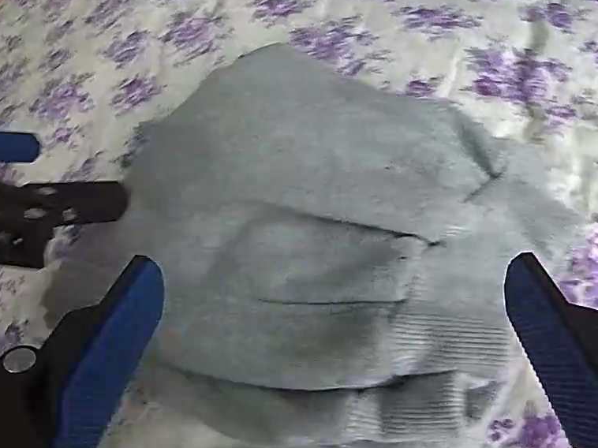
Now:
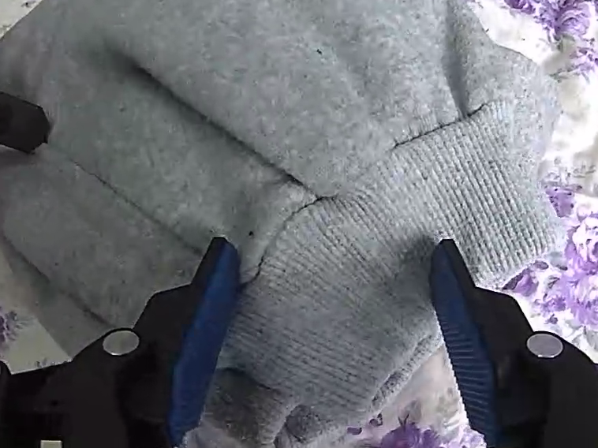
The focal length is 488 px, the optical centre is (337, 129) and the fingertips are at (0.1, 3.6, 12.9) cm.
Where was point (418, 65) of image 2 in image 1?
[452, 155]
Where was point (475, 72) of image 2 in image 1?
[489, 149]
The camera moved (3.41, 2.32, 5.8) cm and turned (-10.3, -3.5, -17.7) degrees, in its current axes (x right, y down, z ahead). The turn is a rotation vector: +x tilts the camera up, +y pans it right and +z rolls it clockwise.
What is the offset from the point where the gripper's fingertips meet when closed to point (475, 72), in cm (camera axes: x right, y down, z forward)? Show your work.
In image 1: (489, 149)
Lens distortion: too large to triangulate
Depth by eye ≈ 14.9 cm
Right of the camera ≈ 4.4 cm
Down from the camera ≈ -1.8 cm
From the fingertips = (right, down, depth) − fingertips = (4.4, -1.8, 14.9) − (0.1, 3.6, 12.9) = (4.3, -5.4, 2.0) cm
Would closing now pinch that exact spot? no
